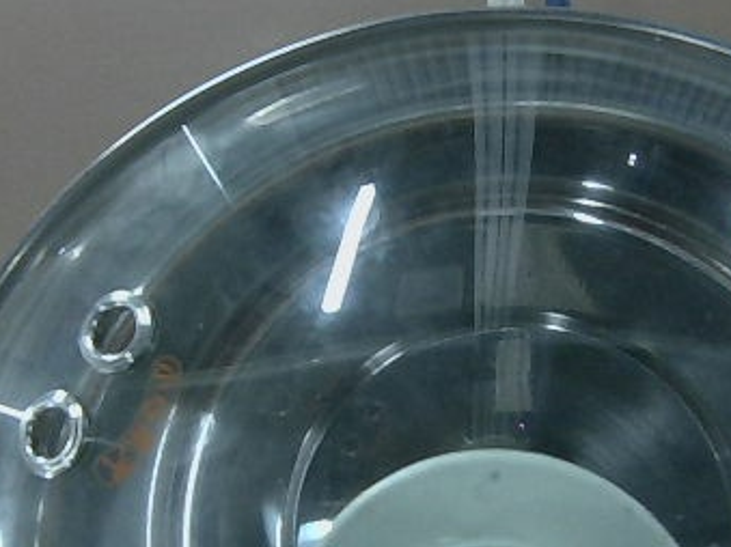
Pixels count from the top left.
Prompt: camera to the spot at (445, 365) distance pls
Use cm. Roughly is fine. Don't use digits.
Response: twenty-six centimetres

Prompt: camera to the spot at (458, 166) distance pls
Use cm. Roughly is fine. Don't use digits.
Response: twenty-three centimetres

Prompt: camera to the spot at (318, 227) distance pls
Use cm. Roughly is fine. Don't use digits.
Response: twenty-three centimetres

Prompt: camera to the spot at (16, 315) distance pls
Use cm. Roughly is fine. Don't use digits.
Response: twenty-one centimetres

Prompt: camera to the spot at (164, 505) distance pls
Use cm. Roughly is fine. Don't use digits.
Response: twenty-four centimetres

